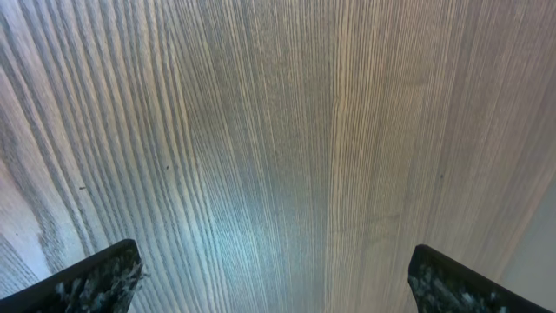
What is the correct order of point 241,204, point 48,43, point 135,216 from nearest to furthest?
point 48,43 < point 135,216 < point 241,204

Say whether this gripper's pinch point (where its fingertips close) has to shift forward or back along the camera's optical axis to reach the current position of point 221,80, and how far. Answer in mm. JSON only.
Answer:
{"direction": "forward", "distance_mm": 111}

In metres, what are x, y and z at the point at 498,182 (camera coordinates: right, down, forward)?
(0.301, 0.034, 0.382)

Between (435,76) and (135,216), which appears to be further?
(435,76)

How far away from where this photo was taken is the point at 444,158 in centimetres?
32.5

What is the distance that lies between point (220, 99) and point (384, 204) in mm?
228

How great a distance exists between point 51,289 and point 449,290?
97mm

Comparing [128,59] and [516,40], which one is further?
[516,40]

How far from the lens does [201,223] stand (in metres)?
0.261

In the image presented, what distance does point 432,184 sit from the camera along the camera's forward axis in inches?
13.40

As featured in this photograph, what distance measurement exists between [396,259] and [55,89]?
1.378 feet

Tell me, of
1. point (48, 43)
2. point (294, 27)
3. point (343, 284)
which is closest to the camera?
point (48, 43)

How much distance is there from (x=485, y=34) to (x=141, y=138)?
0.317 metres

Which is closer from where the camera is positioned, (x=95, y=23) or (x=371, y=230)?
(x=95, y=23)

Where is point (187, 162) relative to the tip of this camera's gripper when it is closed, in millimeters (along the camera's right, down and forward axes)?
(-73, -30, 133)

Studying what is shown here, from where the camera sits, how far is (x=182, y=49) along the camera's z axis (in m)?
0.189

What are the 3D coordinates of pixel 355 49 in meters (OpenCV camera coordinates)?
(0.063, -0.087, 0.228)

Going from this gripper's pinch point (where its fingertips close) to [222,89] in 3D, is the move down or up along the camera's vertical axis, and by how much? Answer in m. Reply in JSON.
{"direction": "up", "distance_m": 0.084}

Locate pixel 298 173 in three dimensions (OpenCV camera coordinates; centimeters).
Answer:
(1.9, 1.5, 26.8)

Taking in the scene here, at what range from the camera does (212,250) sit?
281mm

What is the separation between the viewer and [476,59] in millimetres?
271

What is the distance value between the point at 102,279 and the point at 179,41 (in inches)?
6.20

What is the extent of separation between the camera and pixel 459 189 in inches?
14.22

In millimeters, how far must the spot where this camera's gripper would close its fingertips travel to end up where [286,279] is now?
267

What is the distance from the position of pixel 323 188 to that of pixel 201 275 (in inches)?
6.10

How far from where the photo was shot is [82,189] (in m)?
0.212

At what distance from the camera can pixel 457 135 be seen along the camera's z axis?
31.3cm
